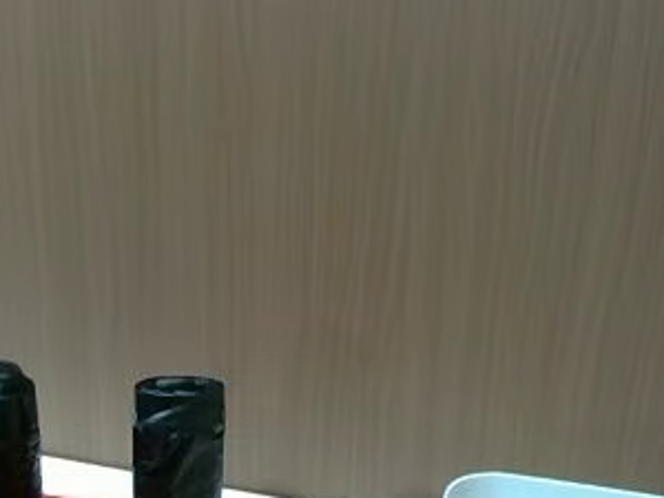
Give me the range from the camera to pixel [578, 100].
A. 20.8 inches
B. 9.8 inches
A.

Tell me the distance from the viewpoint to pixel [27, 417].
A. 10.1 inches
B. 29.2 inches
C. 17.1 inches
C.

Camera distance of pixel [122, 392]?
A. 9.6 inches
B. 15.6 inches
C. 5.9 inches
D. 25.4 inches
D.

Give the depth of pixel [304, 251] relative to the camera.
A. 23.1 inches
B. 10.4 inches
C. 7.0 inches
D. 15.5 inches
A.

From this vantage point, how far off is pixel [151, 89]?
A. 5.1 inches
B. 47.9 inches
C. 10.8 inches
D. 22.8 inches
D.

How far off is pixel [417, 437] from whoever took this picture?
A. 82.8 inches
B. 23.9 inches
C. 44.5 inches
D. 154.2 inches
B.

From the camera, how far is pixel [271, 178]?
A. 22.8 inches
B. 11.9 inches
A.

Can you measure pixel [417, 437] to pixel [122, 392]?
A. 2.4 inches
B. 16.5 inches
C. 4.5 inches
D. 8.7 inches
D.

